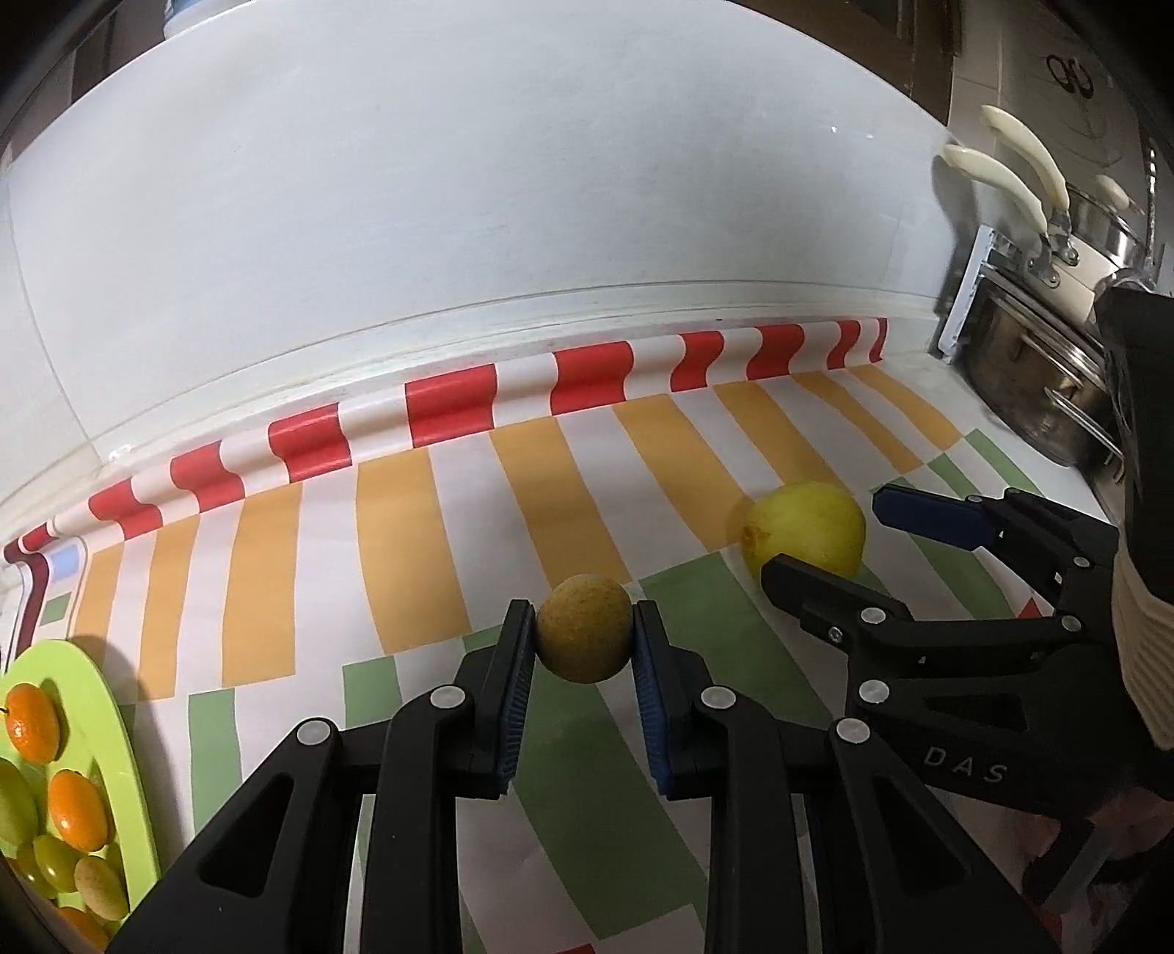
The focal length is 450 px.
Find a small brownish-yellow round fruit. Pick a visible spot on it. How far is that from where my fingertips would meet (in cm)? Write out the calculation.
Where the fingertips would meet: at (580, 616), depth ≈ 13.1 cm
Small brownish-yellow round fruit: at (585, 617), depth ≈ 10.6 cm
Forward = object depth - fingertip depth = 10.6 - 13.1 = -2.5 cm
Right of the fingertips ≈ 0.1 cm
Down from the fingertips ≈ -0.6 cm
Distance = √(forward² + right² + down²) = √((-2.5)² + 0.1² + (-0.6)²) = 2.6 cm
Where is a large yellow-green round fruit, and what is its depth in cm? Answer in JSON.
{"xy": [813, 521], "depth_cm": 14.2}
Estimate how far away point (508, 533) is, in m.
0.187
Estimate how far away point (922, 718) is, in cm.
6.6
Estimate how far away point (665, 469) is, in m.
0.217
